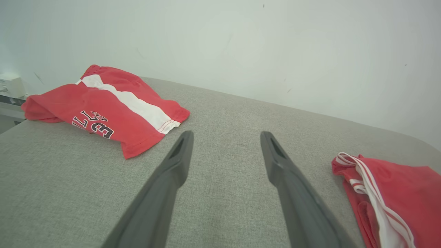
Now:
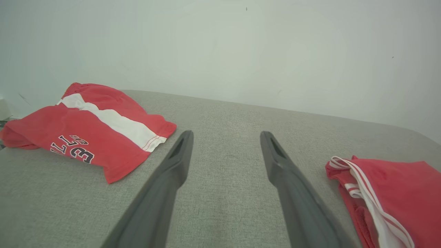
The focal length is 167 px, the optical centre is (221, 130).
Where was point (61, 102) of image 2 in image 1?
[81, 82]
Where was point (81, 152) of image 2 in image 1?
[102, 127]
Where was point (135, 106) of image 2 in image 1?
[150, 91]
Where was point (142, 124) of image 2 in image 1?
[158, 107]
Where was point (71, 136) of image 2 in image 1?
[92, 112]
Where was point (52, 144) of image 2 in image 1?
[74, 118]
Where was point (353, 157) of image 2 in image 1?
[359, 156]
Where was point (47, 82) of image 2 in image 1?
[63, 64]
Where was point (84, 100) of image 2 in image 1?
[103, 82]
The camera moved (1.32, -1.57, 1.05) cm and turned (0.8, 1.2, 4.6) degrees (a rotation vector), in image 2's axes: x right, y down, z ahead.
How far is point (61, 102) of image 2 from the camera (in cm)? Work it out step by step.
Same point in image 1: (81, 82)
Lens distortion: too large to triangulate
Depth by eye ≈ 29.1 cm
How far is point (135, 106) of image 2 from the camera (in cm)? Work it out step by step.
Same point in image 1: (150, 91)
Lens distortion: small
Without the rotation = (150, 91) rotated by (-0.8, -1.2, -4.6) degrees = (143, 99)
Disparity in x = 143 − 135 = 8 px, too small to triangulate
Depth by eye ≈ 34.5 cm
